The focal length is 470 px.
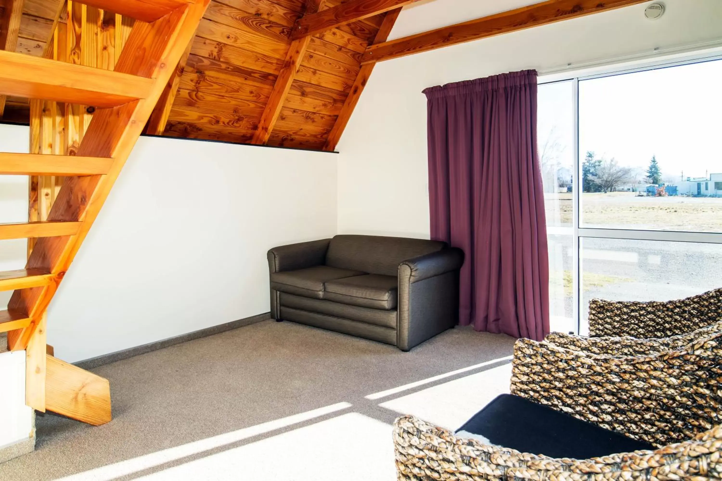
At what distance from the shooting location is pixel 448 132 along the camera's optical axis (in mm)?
4148

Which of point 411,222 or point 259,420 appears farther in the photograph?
point 411,222

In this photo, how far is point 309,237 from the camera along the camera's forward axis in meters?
4.97

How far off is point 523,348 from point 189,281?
297 cm

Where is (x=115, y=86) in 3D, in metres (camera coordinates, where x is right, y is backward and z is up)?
(-0.73, -1.40, 0.46)

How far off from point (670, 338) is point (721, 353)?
20.5 inches

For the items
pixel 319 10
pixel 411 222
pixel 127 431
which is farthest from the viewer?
pixel 411 222

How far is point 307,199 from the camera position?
4.92 metres

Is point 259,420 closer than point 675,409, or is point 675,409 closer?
point 675,409

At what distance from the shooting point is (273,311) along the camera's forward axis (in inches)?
174

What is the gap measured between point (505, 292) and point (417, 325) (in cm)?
83

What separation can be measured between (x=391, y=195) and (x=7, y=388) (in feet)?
11.3

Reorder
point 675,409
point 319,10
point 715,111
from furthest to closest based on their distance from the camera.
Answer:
1. point 319,10
2. point 715,111
3. point 675,409

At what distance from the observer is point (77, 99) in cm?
148

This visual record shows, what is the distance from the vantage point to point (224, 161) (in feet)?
13.5

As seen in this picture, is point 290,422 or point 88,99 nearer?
point 88,99

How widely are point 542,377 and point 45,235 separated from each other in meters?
1.85

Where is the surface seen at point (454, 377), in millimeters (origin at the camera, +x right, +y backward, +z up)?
(610, -3070, -898)

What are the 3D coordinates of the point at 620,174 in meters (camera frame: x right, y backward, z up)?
(2.00, -3.63, 0.51)

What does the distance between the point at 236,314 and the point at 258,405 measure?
1.70 meters

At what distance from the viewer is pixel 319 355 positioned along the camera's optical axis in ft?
11.5

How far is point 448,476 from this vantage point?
3.55 feet

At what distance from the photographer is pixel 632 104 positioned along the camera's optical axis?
11.7 ft
